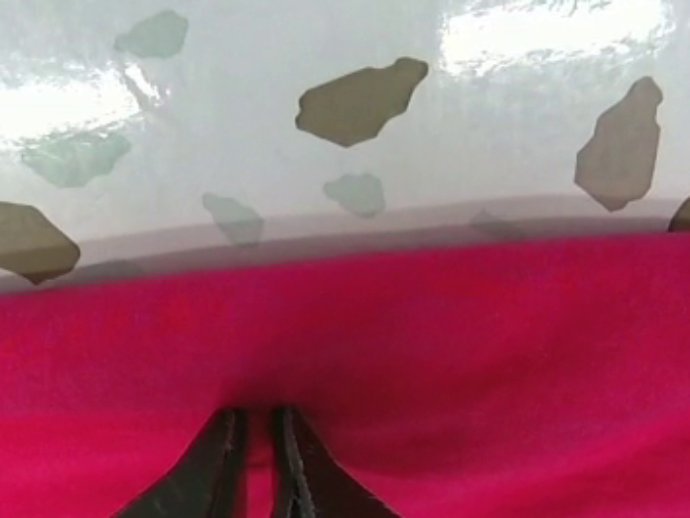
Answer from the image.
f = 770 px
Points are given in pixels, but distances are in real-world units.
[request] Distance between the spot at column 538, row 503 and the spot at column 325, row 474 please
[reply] 7 centimeters.
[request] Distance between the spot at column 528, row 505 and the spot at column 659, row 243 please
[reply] 6 centimeters.
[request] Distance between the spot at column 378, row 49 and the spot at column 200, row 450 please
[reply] 6 centimeters.
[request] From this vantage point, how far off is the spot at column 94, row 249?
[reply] 13 centimeters.
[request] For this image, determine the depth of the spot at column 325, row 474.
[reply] 10 centimeters.
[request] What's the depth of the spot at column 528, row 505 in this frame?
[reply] 15 centimeters.
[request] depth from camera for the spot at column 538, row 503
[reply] 15 centimeters.
